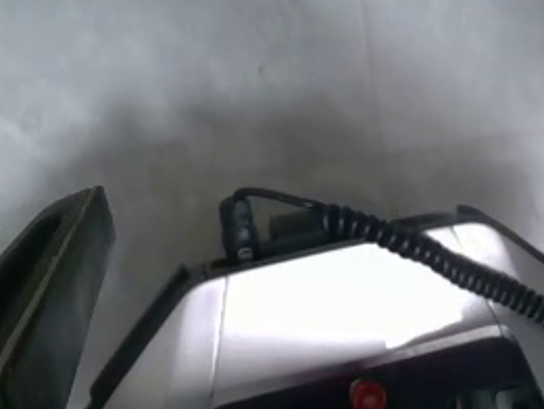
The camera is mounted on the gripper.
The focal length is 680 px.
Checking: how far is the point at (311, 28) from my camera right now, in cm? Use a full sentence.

Relative to the camera, the point at (311, 28) sits at a depth of 73.2 cm.

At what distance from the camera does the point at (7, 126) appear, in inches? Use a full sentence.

The point at (7, 126) sits 26.9 in from the camera.

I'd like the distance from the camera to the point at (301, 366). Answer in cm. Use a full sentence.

Measured from the camera, the point at (301, 366) is 50.8 cm away.

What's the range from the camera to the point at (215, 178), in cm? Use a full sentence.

From where the picture was taken, the point at (215, 178) is about 72.5 cm away.

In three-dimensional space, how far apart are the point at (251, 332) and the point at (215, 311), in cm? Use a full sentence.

A straight line from the point at (251, 332) to the point at (215, 311) would be 3.1 cm long.

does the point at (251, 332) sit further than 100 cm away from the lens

No.

